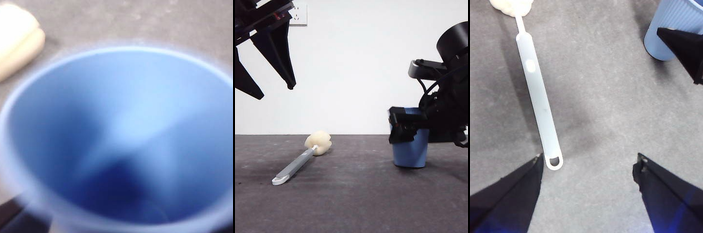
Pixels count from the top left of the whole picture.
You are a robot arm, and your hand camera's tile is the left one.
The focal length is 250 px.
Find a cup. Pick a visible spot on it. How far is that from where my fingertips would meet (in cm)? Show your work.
Where the fingertips would meet: pixel (129, 181), depth ≈ 13.4 cm
Cup: pixel (131, 139), depth ≈ 12.9 cm
Ahead = object depth − fingertip depth = 12.9 − 13.4 = -0.5 cm
Right of the fingertips ≈ 0.1 cm
Down from the fingertips ≈ -2.2 cm
Straight-line distance = √(ahead² + right² + down²) = √((-0.5)² + 0.1² + (-2.2)²) = 2.3 cm
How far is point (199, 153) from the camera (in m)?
0.105
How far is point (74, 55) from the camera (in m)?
0.098
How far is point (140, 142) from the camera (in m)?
0.129
